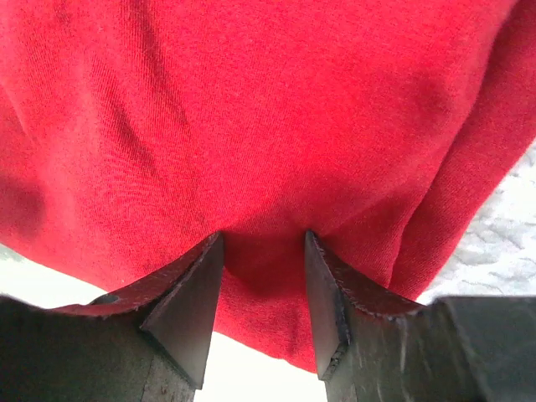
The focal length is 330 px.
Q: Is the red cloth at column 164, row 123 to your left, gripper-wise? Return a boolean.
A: true
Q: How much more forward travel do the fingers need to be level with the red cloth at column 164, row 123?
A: 2 centimeters more.
